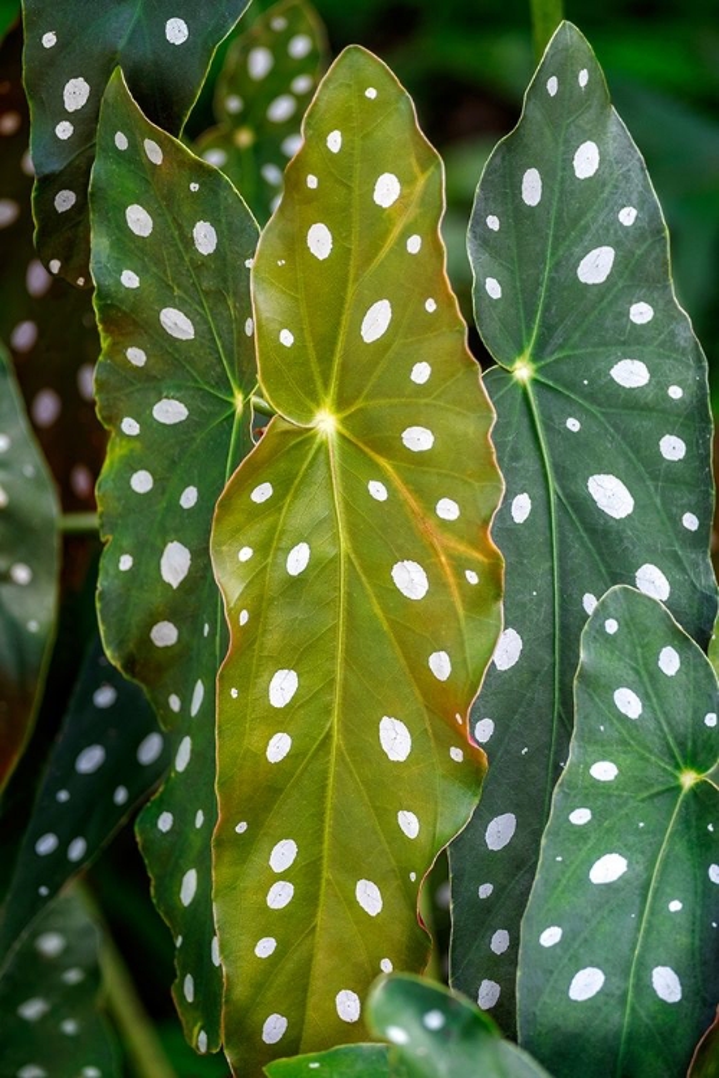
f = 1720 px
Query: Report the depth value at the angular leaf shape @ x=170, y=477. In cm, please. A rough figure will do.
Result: I'd estimate 32 cm.
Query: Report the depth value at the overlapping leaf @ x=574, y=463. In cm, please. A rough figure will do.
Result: I'd estimate 32 cm.
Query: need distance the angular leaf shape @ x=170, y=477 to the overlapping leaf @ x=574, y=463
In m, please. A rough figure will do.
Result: roughly 0.08 m
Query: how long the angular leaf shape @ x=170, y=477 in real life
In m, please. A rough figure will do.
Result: Somewhere around 0.18 m.
